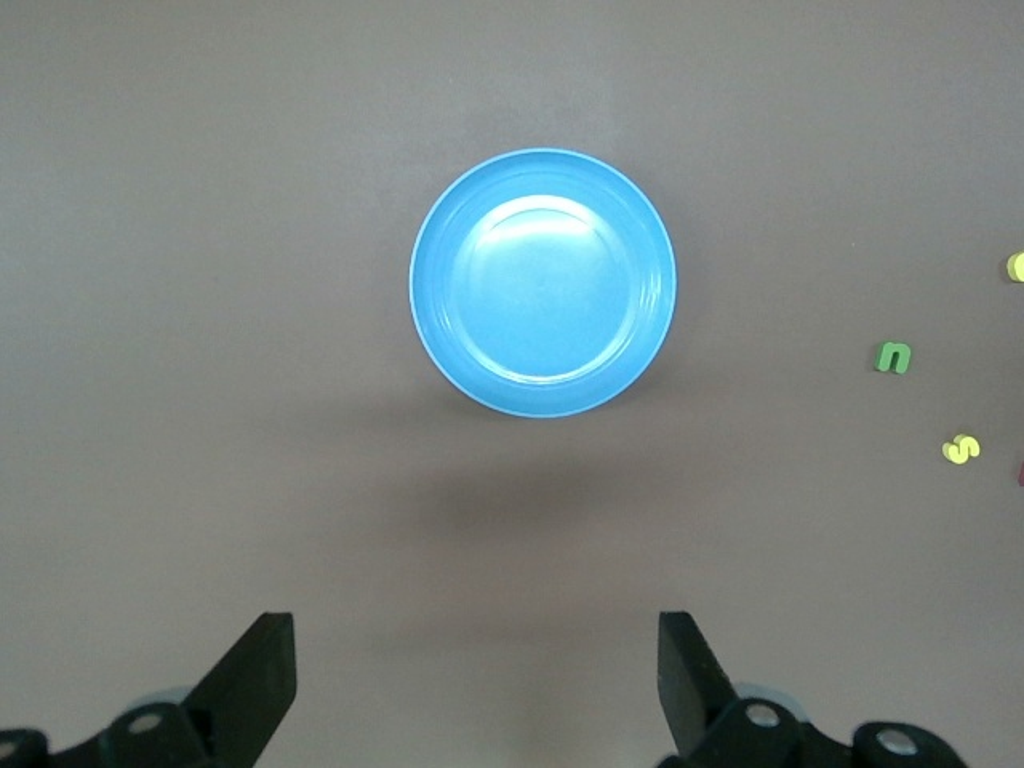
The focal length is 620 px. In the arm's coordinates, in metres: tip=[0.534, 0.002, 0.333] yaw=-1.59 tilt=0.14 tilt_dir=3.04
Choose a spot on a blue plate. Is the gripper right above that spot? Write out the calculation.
Blue plate: pixel (541, 272)
Where the gripper would land: (508, 373)
Gap right in the image: about 0.028 m
Gap up in the image: about 0.077 m
Image right, in the arm's axes = (cos(yaw), sin(yaw)) = (cos(-1.59), sin(-1.59)) = (-0.019, -1.000)
Image up, in the arm's axes = (-sin(yaw), cos(yaw)) = (1.000, -0.019)
Move = gap right * image right + gap up * image up = 0.028 * (-0.019, -1.000) + 0.077 * (1.000, -0.019) = (0.076, -0.029) m
Goal = tip + move = (0.534, 0.002) + (0.076, -0.029) = (0.610, -0.027) m
Length of the move = sqrt(0.076^2 + (-0.029)^2) = 0.081 m
Lined up (within 0.02 m)? 0.081 >= 0.02, so no
